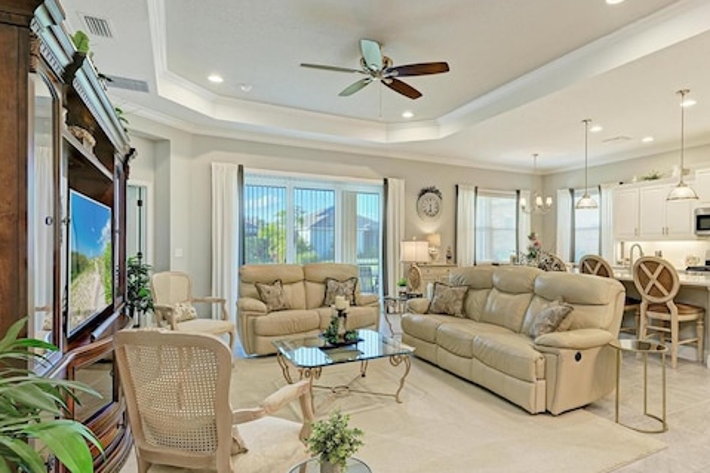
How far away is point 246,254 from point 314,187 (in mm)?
1538

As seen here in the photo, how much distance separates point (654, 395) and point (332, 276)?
12.5 feet

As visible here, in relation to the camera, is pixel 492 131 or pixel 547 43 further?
pixel 492 131

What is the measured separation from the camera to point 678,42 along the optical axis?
10.4ft

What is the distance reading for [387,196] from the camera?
24.5 ft

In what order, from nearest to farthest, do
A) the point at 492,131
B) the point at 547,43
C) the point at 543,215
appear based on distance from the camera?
the point at 547,43, the point at 492,131, the point at 543,215

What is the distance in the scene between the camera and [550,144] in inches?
264

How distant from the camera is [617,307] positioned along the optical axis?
3308mm

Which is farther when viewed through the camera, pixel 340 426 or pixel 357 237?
pixel 357 237

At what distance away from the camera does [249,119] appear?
6.07m

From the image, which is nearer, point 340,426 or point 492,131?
point 340,426

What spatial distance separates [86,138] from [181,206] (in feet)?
11.6

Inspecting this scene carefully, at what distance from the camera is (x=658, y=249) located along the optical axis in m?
6.97

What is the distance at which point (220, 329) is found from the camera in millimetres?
4586

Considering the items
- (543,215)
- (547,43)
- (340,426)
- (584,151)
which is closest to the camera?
(340,426)

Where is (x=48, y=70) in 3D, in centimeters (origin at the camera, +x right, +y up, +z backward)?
(-120, 66, -183)

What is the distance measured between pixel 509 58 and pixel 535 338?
2.77 meters

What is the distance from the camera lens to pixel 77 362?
2158 millimetres

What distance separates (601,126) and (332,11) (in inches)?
163

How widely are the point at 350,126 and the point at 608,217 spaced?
17.0 feet

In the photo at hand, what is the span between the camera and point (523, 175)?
29.7 ft

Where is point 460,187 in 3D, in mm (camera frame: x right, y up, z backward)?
(2099, 961, -8247)

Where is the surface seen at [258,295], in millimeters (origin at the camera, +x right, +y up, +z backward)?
(-1148, -727, -5353)
